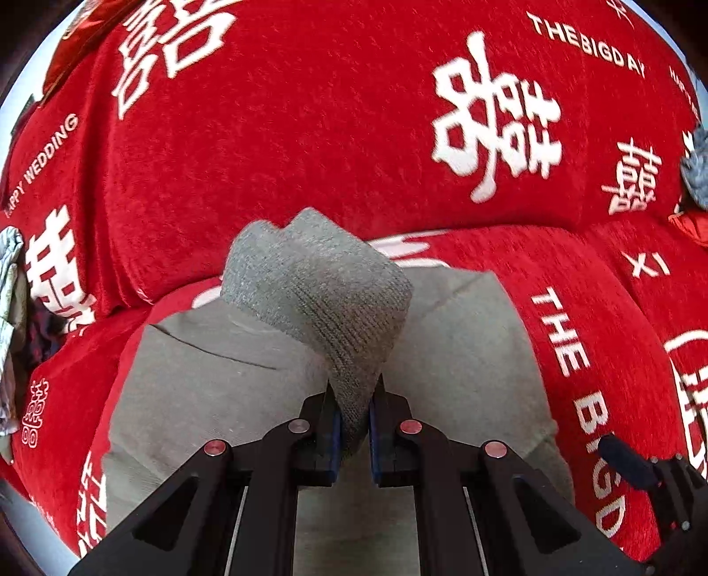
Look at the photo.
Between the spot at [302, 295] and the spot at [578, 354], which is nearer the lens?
the spot at [302, 295]

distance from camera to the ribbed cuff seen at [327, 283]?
96 millimetres

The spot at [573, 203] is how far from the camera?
290 millimetres

